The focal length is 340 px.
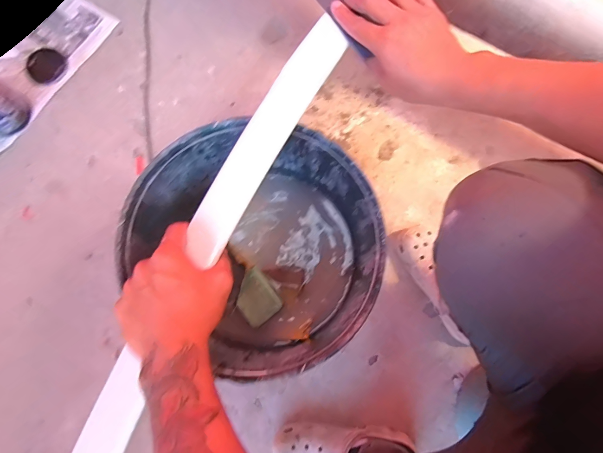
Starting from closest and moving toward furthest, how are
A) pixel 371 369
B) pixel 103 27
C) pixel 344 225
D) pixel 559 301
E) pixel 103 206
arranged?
pixel 559 301, pixel 344 225, pixel 371 369, pixel 103 206, pixel 103 27

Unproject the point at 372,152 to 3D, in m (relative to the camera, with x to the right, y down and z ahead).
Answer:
(0.155, -0.161, 0.750)

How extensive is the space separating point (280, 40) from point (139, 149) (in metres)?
0.402

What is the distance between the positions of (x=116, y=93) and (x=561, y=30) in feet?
2.799

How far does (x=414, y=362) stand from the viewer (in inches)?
25.80

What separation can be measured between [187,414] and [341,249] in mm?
342

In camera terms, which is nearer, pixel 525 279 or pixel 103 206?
pixel 525 279

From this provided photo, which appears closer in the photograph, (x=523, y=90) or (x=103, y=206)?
(x=523, y=90)

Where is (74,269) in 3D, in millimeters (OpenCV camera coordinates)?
(-462, 87, 698)

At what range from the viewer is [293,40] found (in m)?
0.781

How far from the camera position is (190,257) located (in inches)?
12.77

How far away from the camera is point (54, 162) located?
29.33 inches

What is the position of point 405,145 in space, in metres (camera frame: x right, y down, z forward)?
(0.225, -0.175, 0.740)

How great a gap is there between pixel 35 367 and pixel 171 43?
0.734 meters

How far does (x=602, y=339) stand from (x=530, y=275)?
8.0 centimetres

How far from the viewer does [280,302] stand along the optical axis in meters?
0.522

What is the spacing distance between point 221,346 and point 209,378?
205 mm

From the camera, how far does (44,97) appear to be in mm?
767

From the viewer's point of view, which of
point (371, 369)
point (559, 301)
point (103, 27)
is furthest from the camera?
point (103, 27)

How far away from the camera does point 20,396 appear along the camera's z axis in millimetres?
638

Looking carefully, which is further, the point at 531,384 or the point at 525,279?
the point at 531,384

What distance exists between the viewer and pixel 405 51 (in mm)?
338

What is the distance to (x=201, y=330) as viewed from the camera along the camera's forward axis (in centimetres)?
29.0
